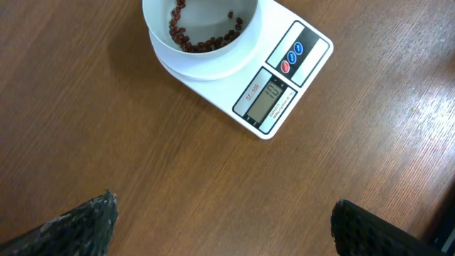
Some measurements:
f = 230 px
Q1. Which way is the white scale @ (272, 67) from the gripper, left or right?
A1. right

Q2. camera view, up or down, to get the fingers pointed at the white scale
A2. up

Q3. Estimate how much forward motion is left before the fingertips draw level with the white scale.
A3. roughly 22.3 centimetres

